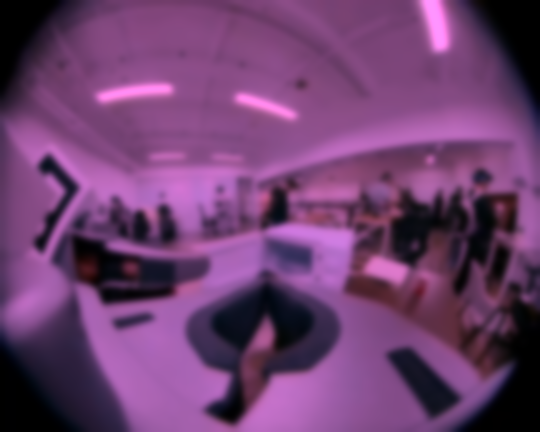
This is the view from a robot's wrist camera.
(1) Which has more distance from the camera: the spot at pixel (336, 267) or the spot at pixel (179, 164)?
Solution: The spot at pixel (179, 164)
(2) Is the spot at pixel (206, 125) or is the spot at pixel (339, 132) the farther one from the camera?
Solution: The spot at pixel (206, 125)
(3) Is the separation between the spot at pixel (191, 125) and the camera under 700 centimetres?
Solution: Yes
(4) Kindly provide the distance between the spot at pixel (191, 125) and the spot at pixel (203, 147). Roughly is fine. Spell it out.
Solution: One hundred forty-two centimetres
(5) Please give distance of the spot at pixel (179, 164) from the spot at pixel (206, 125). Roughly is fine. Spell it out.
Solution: Two hundred fifteen centimetres
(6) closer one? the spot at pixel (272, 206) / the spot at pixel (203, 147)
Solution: The spot at pixel (272, 206)
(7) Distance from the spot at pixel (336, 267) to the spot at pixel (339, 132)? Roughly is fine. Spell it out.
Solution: Three hundred twenty-four centimetres
